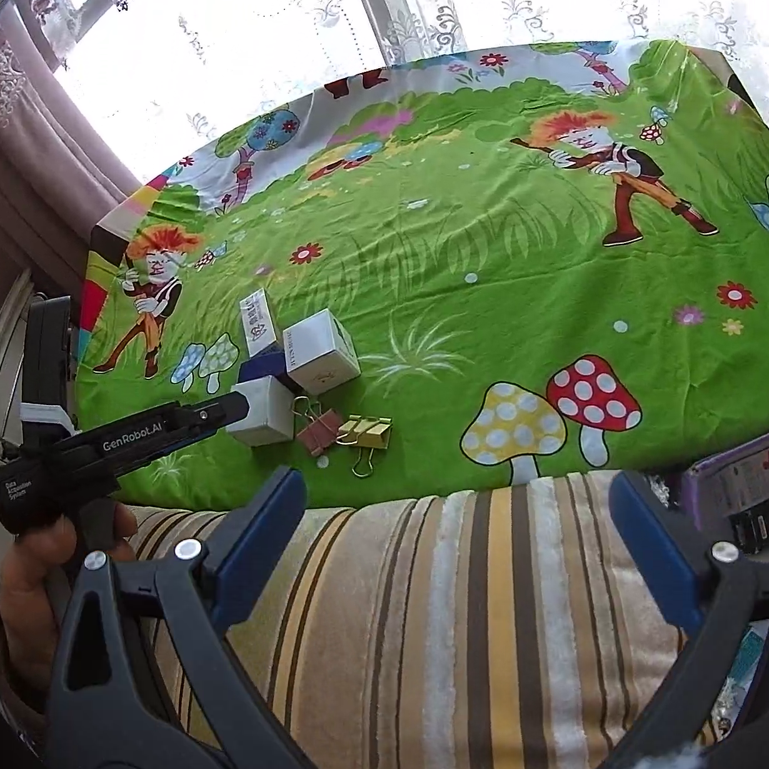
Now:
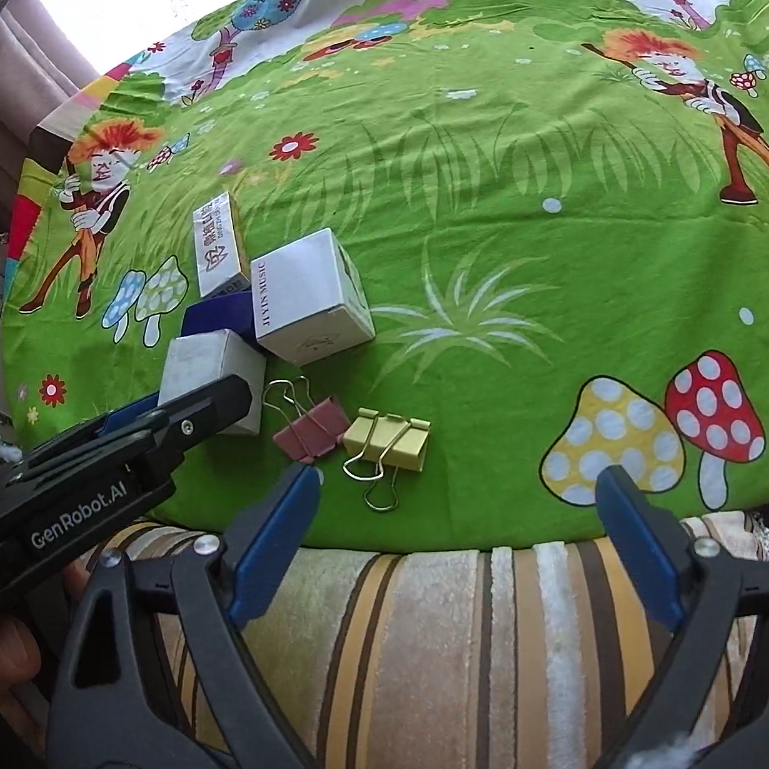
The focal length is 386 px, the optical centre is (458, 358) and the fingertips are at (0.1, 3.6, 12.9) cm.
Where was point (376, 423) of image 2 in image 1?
[359, 423]
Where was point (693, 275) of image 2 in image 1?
[570, 306]
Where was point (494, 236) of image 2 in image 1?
[433, 304]
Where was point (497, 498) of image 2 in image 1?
[433, 463]
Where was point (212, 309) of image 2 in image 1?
[258, 364]
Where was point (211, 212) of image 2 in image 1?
[252, 302]
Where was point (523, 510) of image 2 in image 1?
[450, 469]
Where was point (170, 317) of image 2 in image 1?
[227, 373]
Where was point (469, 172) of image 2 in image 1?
[419, 263]
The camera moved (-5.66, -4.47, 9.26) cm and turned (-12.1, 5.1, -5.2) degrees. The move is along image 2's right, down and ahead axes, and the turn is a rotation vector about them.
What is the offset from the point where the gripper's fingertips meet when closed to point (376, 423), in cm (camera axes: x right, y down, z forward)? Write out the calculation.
Match in image 1: (359, 423)
Lens distortion: small
Without the rotation = (359, 423) rotated by (12.1, -5.1, 5.2) degrees = (321, 331)
Disparity in y = 331 - 423 = -92 px
Pixels from centre = 331 - 358 = -27 px
Depth = (focal length × move down - pixels from centre × move ahead) / disparity = (386 × (-4.47) - (-27) × 9.26) / (-92) = (-1725.42 - (-250.02)) / (-92) = -1475.4 / (-92) = 16.0 cm
Right of the camera = (x - centre x) × depth / focal length = (376 - 458) × 16.0 / 386 = -3.4 cm
Down from the camera = (y - centre y) × depth / focal length = (423 - 358) × 16.0 / 386 = 2.7 cm
From the fingertips = (right, down, depth) - fingertips = (-3.4, 2.7, 16.0) - (0.1, 3.6, 12.9) = (-3.5, -0.9, 3.1) cm
Between the fingers? no
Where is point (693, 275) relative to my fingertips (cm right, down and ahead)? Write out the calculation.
Match in image 1: (570, 306)
Lens distortion: too large to triangulate
Depth ≈ 16.9 cm
Right of the camera ≈ 12.1 cm
Down from the camera ≈ -4.3 cm
From the fingertips = (right, down, depth) - fingertips = (12.1, -4.3, 16.9) - (0.1, 3.6, 12.9) = (12.0, -7.9, 4.0) cm
Between the fingers? no
